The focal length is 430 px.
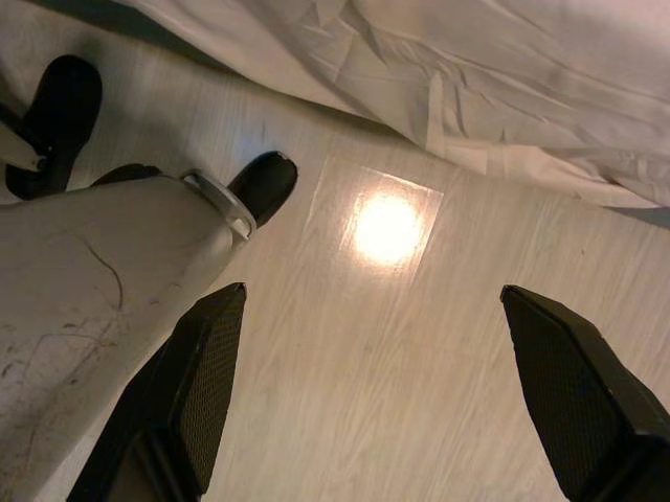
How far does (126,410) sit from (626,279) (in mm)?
838

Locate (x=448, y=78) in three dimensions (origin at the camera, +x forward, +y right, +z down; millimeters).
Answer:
(262, 70, -102)

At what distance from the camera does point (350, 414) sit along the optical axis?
0.728m

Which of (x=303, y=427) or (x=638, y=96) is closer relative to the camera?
(x=638, y=96)

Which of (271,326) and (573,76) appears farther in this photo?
(271,326)

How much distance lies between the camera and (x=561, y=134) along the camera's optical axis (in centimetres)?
29.1

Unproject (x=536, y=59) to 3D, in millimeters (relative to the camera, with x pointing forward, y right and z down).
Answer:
(220, 105, -96)

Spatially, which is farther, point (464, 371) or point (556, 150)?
point (464, 371)

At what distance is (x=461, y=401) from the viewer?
741 mm

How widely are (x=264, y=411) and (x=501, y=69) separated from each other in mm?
652

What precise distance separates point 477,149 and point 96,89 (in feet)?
1.654

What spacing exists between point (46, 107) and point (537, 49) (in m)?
0.569

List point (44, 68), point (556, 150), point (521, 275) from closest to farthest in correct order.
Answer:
point (556, 150), point (44, 68), point (521, 275)

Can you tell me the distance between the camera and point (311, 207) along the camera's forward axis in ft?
2.054

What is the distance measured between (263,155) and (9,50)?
1.123 ft

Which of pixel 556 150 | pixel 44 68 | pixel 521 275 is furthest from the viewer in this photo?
pixel 521 275

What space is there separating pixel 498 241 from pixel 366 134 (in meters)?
0.273

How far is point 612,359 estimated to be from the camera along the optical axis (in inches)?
3.08

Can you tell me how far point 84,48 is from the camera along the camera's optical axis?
0.549m

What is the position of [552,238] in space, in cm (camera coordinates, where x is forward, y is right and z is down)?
(68.3, 35.2, -0.7)

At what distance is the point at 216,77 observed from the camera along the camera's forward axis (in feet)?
1.876

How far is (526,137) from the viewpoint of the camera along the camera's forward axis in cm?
30.9

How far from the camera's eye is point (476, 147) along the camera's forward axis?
1.134 ft
